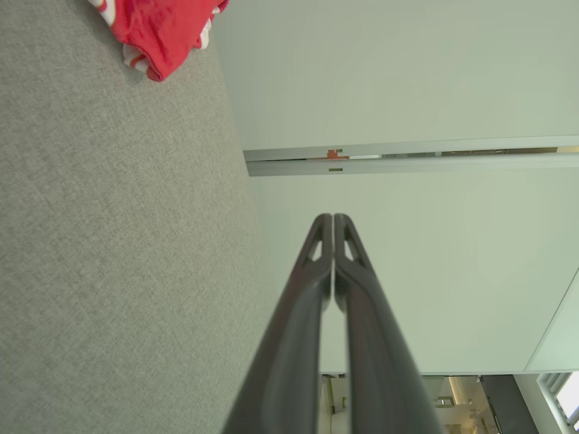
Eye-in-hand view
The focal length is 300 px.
From the camera, how far is the point at 517,289? Round it.

Maybe 0.90 metres.

Next, the distance between the point at 517,289 and the point at 134,84. Round it.

Best guess: 1.16 metres.

Could you check which is nearer to the camera, the point at 134,84 or the point at 356,103?

The point at 134,84 is closer to the camera.

I'd like the distance from the camera to the point at 199,191. Round it.

It's roughly 0.29 metres from the lens.

The point at 307,129 and the point at 269,208: which is further from the camera?

That would be the point at 269,208.

How far into the scene is the point at 139,138, counting from the camera? Round it.

Estimated at 0.21 metres.

How far is the point at 139,138 located from the point at 307,129? Round it.

Looks like 0.53 metres.

